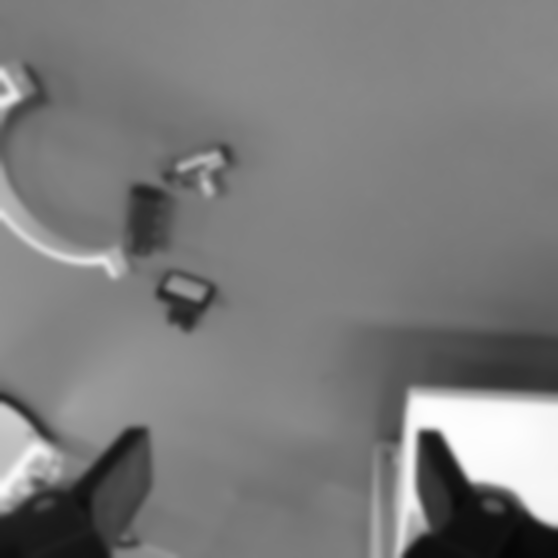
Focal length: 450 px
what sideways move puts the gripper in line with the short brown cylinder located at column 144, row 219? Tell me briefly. Probably 5.5 inches to the left.
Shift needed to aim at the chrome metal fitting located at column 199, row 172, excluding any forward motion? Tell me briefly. About 3.4 inches to the left and 5.4 inches up.
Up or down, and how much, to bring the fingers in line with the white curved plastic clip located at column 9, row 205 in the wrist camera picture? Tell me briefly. 4.5 inches up in the wrist view.
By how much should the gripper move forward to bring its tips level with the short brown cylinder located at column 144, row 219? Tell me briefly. Looks like 9.8 inches.
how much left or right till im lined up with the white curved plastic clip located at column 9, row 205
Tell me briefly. Maybe 11.1 inches to the left.
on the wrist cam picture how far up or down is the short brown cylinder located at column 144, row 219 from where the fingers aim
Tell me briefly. About 3.9 inches up.
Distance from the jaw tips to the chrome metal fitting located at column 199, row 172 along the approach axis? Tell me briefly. Estimated 9.1 inches.
